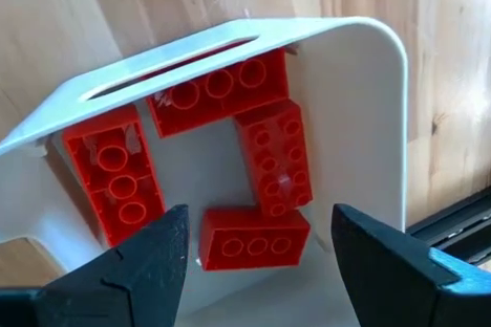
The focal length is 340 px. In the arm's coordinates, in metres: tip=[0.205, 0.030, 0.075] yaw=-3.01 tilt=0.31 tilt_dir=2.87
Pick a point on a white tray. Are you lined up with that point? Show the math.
White tray: at (362, 108)
Going straight down, the gripper lands at: (205, 123)
Offset right in the picture ≈ 0.054 m
Offset up in the picture ≈ 0.021 m
Picture right, in the arm's axes = (cos(yaw), sin(yaw)) = (cos(-3.01), sin(-3.01)) = (-0.991, -0.131)
Picture up, in the arm's axes = (-sin(yaw), cos(yaw)) = (0.131, -0.991)
Move = offset right * picture right + offset up * picture up = 0.054 * (-0.991, -0.131) + 0.021 * (0.131, -0.991) = (-0.051, -0.028) m
New position = tip + move = (0.205, 0.030) + (-0.051, -0.028) = (0.154, 0.002) m
Length of the move = sqrt((-0.051)^2 + (-0.028)^2) = 0.058 m
Lined up (within 0.02 m)? 0.058 >= 0.02, so no
